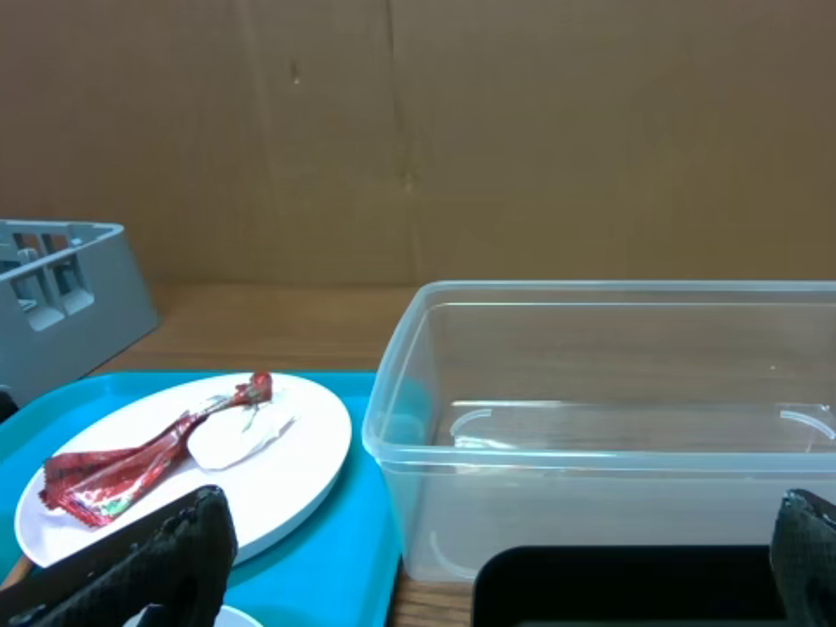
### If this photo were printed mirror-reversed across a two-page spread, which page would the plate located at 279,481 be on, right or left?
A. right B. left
A.

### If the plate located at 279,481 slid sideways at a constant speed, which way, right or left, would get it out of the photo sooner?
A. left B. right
A.

